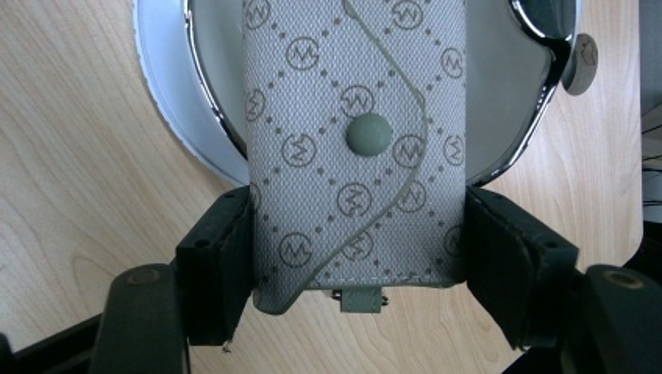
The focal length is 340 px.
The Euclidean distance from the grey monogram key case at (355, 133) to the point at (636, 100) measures 388 mm.
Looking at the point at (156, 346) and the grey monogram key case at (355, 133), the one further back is the grey monogram key case at (355, 133).
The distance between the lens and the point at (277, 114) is 82 mm.
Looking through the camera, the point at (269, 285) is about 86 mm away.
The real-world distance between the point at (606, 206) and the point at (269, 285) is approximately 396 mm.
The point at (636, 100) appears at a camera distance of 328 mm.
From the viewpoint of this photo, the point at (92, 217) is 163 mm away.
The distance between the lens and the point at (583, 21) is 275 mm.
